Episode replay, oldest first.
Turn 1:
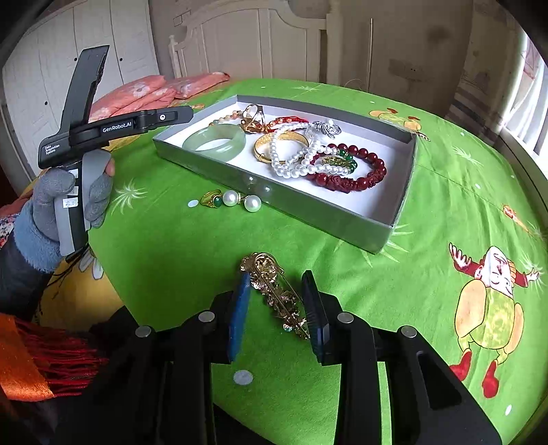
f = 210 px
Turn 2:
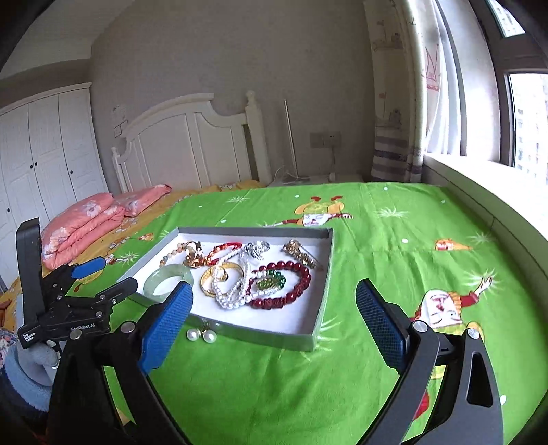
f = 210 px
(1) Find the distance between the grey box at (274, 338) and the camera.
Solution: About 6.5 in.
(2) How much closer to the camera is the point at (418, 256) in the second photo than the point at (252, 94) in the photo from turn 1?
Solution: 6.9 in.
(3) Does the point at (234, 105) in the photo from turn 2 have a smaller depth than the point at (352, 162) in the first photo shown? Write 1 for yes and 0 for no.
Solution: 0
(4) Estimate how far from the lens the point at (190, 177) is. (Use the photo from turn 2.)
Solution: About 56.1 in.
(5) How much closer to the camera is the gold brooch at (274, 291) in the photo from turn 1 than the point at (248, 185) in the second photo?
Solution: 42.9 in.
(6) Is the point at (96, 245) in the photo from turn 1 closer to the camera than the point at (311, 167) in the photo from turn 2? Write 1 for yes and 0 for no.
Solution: 1
